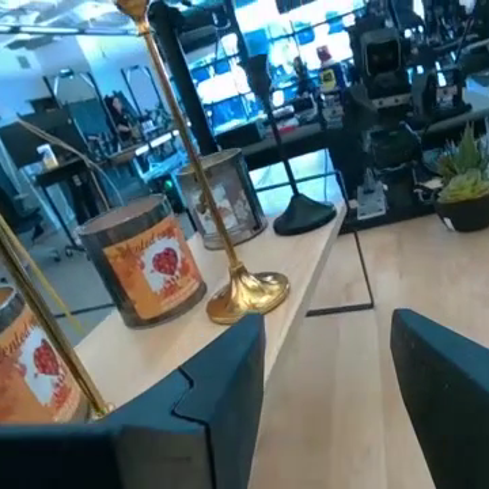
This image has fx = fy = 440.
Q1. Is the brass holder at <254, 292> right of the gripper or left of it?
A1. left

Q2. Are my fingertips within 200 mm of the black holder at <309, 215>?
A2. no

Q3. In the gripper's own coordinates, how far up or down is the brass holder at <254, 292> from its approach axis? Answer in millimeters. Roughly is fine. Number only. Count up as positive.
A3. -84

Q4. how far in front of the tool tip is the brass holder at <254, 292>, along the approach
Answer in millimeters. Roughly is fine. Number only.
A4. 195

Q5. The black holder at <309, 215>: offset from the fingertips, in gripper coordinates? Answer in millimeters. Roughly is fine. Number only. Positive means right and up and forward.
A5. (14, -65, 336)

